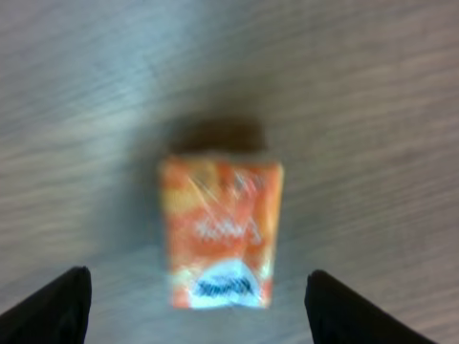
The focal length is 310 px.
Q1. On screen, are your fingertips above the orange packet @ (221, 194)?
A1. no

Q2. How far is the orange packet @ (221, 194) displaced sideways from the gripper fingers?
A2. right by 0.9cm

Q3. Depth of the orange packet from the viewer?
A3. 13.2cm

